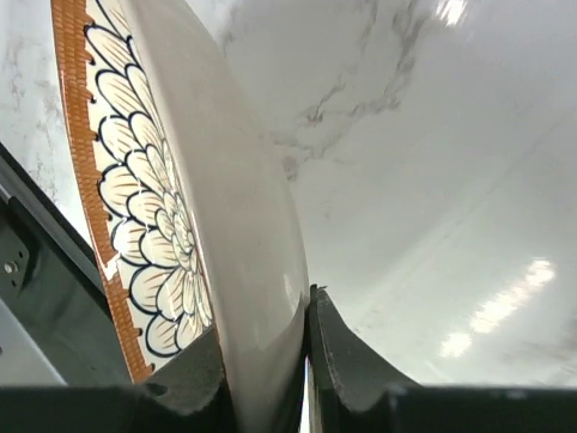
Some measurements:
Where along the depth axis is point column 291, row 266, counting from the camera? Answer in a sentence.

The estimated depth of point column 291, row 266 from the camera is 11.4 cm.

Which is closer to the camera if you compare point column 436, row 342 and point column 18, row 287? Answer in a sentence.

Between point column 436, row 342 and point column 18, row 287, the lens is nearest to point column 436, row 342.

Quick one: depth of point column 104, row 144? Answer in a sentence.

The estimated depth of point column 104, row 144 from the camera is 22.4 cm.

